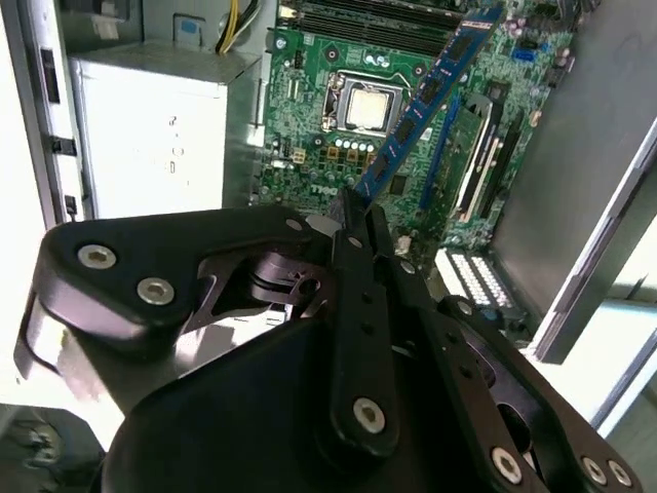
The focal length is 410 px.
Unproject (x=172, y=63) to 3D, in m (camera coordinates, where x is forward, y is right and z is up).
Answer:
(0.249, -0.095, 0.111)

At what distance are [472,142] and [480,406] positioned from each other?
0.867 feet

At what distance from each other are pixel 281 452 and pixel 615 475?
70 millimetres

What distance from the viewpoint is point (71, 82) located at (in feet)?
0.69

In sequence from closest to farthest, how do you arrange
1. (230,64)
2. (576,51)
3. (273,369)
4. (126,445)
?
1. (126,445)
2. (273,369)
3. (230,64)
4. (576,51)

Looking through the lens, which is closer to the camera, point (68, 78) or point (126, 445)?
point (126, 445)

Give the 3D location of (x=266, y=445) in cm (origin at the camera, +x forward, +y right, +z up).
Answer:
(6.1, -0.9, -3.1)

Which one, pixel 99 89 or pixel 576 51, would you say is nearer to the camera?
pixel 99 89

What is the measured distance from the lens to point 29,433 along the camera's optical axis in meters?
2.03

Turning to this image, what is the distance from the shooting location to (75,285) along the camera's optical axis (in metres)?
0.07

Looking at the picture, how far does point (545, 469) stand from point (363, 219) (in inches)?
3.74

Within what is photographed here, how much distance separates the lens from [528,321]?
1.084ft

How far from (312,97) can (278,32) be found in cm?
5.7

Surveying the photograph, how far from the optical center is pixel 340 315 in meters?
0.09

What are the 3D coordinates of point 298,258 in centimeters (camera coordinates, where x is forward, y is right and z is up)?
(12.0, -0.9, -0.4)

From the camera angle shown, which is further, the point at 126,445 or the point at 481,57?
the point at 481,57

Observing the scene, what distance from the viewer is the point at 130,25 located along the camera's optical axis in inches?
11.78

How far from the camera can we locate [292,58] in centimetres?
33.9

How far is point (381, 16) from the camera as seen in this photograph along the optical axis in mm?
319

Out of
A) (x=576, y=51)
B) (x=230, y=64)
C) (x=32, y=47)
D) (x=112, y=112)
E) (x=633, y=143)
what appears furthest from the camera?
(x=576, y=51)

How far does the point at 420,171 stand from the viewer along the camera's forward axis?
389 millimetres

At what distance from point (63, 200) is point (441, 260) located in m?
0.32

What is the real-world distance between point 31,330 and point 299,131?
0.32 m
